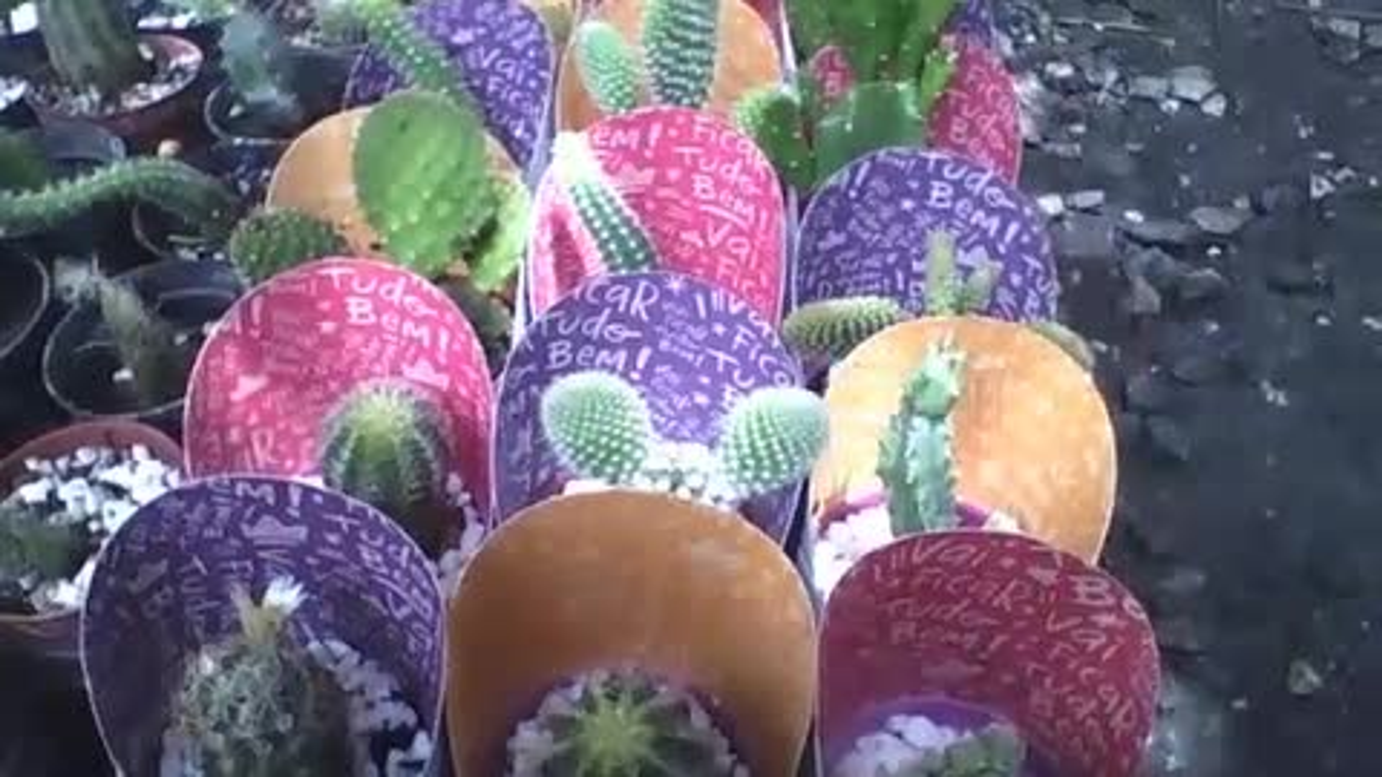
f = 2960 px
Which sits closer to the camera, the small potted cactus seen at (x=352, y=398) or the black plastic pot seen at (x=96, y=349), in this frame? The small potted cactus
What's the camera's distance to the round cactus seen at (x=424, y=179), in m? ~0.805 meters
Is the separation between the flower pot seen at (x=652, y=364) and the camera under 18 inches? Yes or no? No
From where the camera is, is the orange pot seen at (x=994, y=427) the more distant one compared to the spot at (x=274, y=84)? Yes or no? No
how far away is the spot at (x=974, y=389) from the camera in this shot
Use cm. ~77.0 centimeters
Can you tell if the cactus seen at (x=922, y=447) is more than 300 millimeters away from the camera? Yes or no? Yes
